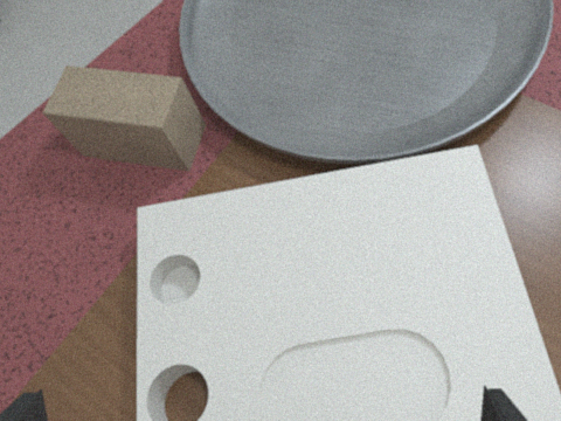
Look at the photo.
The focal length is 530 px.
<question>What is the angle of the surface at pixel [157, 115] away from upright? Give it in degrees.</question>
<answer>roughly 89°</answer>
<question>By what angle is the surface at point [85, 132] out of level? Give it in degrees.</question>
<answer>roughly 90°</answer>
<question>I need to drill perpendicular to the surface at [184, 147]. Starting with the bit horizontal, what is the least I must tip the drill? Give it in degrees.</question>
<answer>roughly 0°</answer>
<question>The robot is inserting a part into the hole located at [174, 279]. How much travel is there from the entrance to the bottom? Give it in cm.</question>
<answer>roughly 1.9 centimetres</answer>
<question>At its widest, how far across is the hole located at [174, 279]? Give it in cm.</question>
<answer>roughly 3.1 centimetres</answer>
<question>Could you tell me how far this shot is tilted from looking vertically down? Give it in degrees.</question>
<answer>roughly 27°</answer>
